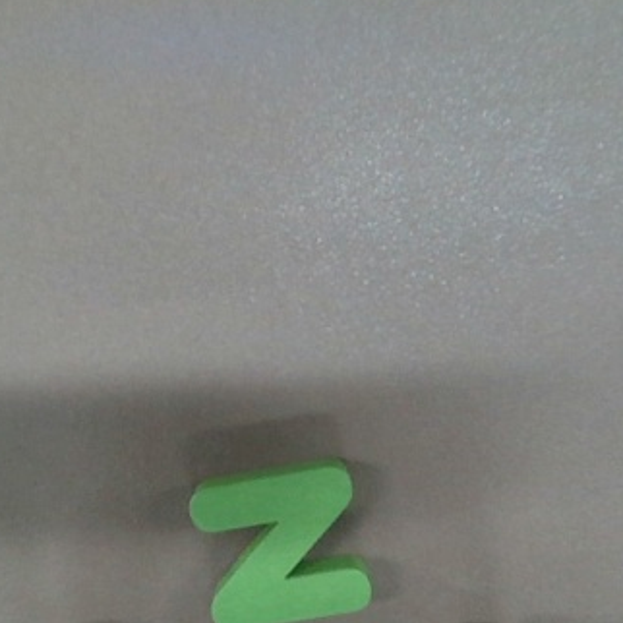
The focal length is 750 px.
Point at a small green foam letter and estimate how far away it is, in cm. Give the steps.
Position in the image: (269, 589)
Endpoints: (267, 471), (293, 622)
Apparent span = √((293 − 267)² + (622 − 471)²) = 153 px
Actual span ≈ 3.0 cm
Distance from the camera = focal length × actual span ÷ apparent span = 750 × 3.0 ÷ 153 = 14.7 cm
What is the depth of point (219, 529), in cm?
14.2
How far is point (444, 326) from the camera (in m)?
0.15
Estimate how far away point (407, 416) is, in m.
0.15
